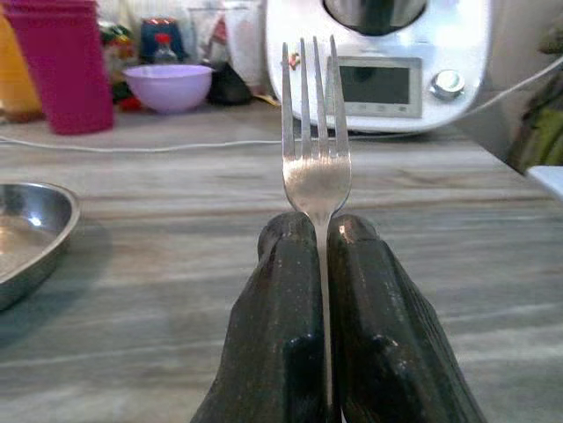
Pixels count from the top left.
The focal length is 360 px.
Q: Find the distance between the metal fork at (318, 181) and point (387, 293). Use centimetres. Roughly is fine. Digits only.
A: 6
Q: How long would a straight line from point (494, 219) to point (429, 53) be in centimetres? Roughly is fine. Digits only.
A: 27
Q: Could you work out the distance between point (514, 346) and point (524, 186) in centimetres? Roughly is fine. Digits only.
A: 23
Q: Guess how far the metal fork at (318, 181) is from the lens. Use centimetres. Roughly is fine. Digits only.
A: 12
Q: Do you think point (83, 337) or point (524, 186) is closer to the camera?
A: point (83, 337)
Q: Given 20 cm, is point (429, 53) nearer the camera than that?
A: no
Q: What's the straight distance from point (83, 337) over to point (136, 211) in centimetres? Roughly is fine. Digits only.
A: 13
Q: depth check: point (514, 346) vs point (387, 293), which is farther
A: point (514, 346)
